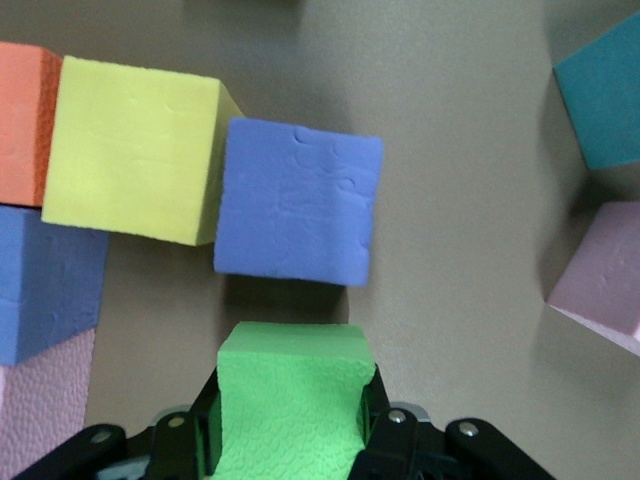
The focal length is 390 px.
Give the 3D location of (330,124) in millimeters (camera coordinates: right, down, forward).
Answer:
(4, -62, 204)

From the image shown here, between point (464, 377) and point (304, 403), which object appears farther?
point (464, 377)

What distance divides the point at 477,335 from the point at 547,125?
0.119 meters

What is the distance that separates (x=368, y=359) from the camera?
139mm

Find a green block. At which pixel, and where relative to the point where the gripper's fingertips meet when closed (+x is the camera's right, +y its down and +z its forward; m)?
(291, 405), offset (0.000, -0.002, -0.028)

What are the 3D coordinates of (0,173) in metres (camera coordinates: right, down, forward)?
(-0.120, -0.025, 0.142)

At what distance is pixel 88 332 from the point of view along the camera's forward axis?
201 millimetres

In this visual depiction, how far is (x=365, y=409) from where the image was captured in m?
0.129

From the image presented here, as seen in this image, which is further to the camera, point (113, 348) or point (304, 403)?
point (113, 348)

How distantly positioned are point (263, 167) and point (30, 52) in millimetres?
94

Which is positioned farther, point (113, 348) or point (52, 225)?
point (113, 348)

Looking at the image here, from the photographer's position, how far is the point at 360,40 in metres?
0.201

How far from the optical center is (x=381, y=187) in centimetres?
20.6

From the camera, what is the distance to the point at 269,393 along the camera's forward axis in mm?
135

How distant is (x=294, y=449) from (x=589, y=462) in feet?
0.615

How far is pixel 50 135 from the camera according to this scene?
148 millimetres

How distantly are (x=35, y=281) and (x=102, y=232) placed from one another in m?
0.049

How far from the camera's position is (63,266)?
17.1 centimetres
